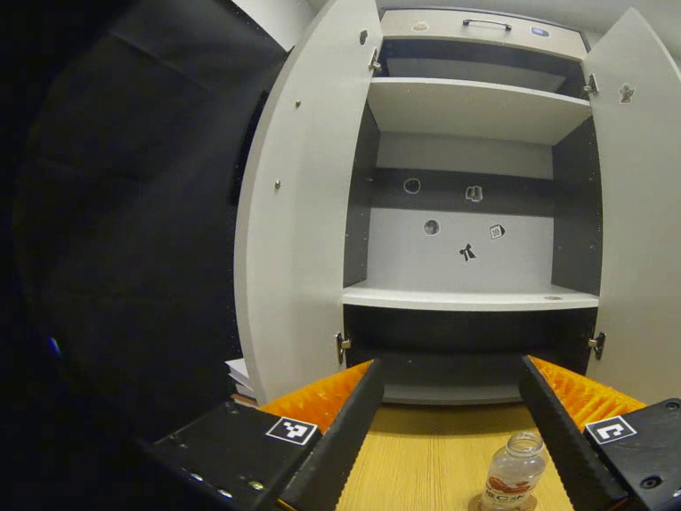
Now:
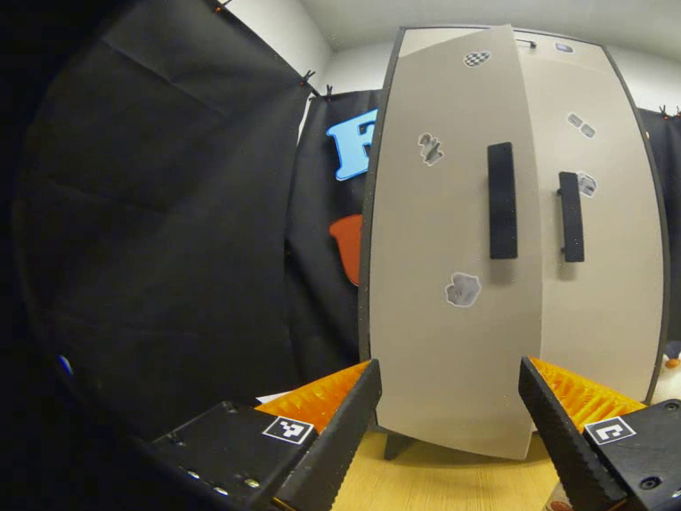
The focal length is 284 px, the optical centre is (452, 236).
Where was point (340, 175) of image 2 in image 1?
hidden
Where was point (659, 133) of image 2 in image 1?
hidden
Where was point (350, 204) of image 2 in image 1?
hidden
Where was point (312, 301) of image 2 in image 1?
hidden
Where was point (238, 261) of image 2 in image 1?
[212, 227]
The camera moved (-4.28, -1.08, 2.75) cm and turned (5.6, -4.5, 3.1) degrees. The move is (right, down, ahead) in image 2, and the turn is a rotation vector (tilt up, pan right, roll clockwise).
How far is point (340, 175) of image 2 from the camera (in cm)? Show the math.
In image 1: hidden, so can't triangulate
Estimated depth ≈ 96.8 cm
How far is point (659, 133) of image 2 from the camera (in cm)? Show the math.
In image 1: hidden, so can't triangulate
Estimated depth ≈ 93.3 cm
